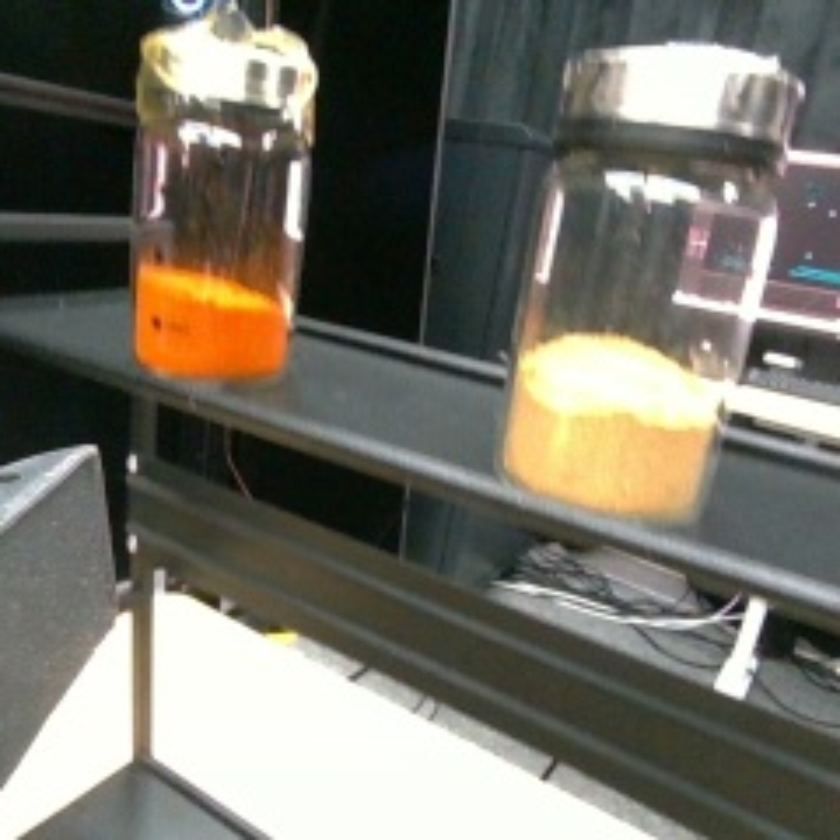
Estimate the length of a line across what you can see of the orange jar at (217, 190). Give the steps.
Physical span ≈ 5.7 cm
Endpoints: (133, 187), (307, 195)
Span in the image = √((307 − 133)² + (195 − 187)²) = 174 px
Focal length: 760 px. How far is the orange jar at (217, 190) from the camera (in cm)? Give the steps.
Depth = focal length × physical span / span in the image = 760 × 5.7 / 174 = 24.9 cm
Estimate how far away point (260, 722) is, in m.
0.507
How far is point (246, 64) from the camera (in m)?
0.235
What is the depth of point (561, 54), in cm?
227.7
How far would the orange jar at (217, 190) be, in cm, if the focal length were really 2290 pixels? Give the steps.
Depth = focal length × physical span / span in the image = 2290 × 5.7 / 174 = 75.0 cm
